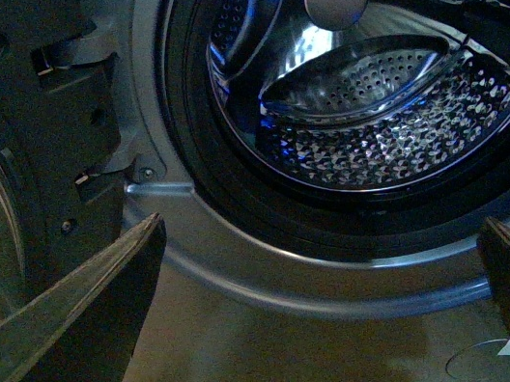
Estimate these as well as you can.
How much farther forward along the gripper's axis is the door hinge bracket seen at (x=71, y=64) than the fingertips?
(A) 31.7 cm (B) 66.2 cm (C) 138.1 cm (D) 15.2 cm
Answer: D
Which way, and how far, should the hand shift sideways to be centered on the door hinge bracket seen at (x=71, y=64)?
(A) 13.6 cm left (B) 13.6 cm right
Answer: A
